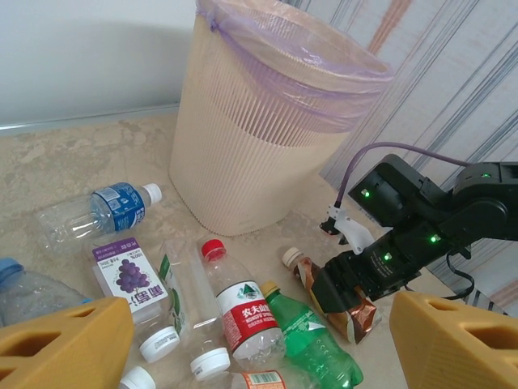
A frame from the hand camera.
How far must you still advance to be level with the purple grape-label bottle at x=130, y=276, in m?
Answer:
0.213 m.
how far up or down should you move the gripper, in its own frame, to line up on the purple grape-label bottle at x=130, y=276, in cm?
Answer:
It's 17.4 cm down.
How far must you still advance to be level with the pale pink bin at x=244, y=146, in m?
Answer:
0.310 m.
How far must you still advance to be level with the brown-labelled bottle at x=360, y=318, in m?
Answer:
0.232 m.
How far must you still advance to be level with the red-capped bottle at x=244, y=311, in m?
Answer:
0.194 m.
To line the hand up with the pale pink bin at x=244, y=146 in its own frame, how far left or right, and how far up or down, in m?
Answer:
The alignment correction needed for the pale pink bin at x=244, y=146 in the gripper's own frame is 0.018 m to the left and 0.049 m down.
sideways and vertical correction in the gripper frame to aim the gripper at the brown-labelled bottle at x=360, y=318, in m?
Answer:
Move 0.136 m to the right and 0.260 m down.
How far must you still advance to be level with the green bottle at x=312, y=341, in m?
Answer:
0.191 m.
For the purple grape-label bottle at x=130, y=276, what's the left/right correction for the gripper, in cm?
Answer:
It's 14.7 cm to the left.
